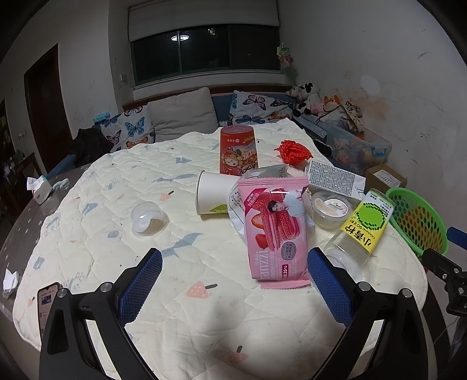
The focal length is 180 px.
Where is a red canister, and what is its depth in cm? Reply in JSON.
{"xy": [238, 150], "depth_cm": 27.9}
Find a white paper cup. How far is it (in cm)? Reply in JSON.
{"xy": [211, 197], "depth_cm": 25.8}
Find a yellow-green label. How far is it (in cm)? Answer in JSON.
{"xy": [361, 228], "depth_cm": 17.4}
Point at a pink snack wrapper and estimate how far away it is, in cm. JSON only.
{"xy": [276, 231], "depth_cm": 18.1}
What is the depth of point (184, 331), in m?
0.15
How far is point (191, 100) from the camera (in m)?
1.38
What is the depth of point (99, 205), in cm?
33.9
